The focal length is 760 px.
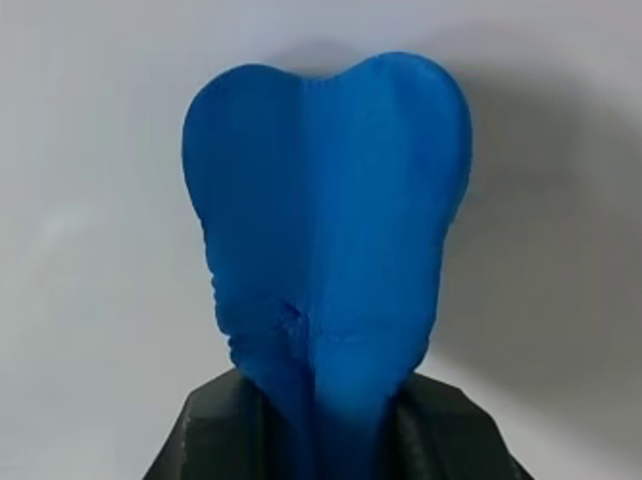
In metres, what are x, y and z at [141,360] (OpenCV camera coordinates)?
(-0.032, 0.021, 0.132)

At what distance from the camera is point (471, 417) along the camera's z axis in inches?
3.16

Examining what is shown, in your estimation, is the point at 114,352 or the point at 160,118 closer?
the point at 160,118

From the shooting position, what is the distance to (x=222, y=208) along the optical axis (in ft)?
0.293

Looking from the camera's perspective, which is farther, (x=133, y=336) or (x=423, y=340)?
(x=133, y=336)

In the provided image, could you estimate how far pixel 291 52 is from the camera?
0.333 feet

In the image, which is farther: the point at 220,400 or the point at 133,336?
the point at 133,336

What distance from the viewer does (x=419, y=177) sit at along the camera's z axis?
0.085 metres

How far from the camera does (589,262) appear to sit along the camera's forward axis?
11.3cm

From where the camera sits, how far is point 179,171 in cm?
11.0

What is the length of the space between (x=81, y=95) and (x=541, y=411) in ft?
0.293

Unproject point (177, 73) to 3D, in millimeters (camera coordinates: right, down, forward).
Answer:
(-19, -22, 103)

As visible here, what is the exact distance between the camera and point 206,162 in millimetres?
89

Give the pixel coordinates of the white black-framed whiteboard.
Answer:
[8, 235]

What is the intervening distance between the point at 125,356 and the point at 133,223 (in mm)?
30

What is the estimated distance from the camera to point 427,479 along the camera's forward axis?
2.83 inches
